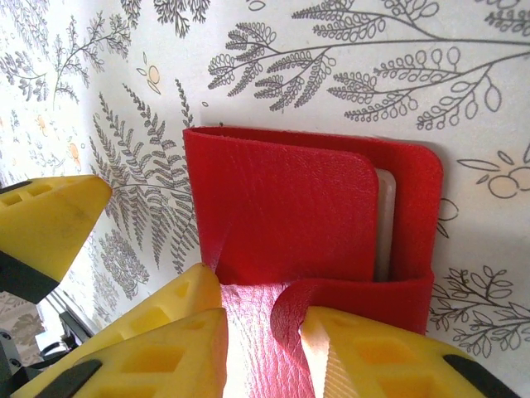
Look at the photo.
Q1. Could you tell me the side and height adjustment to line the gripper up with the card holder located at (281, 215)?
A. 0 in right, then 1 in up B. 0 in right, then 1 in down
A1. A

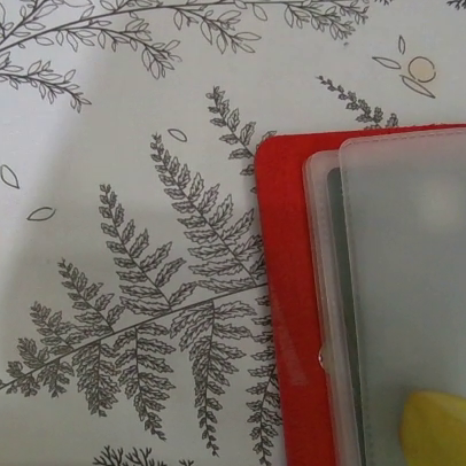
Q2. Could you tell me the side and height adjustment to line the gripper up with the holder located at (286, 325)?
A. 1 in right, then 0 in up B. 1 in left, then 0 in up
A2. A

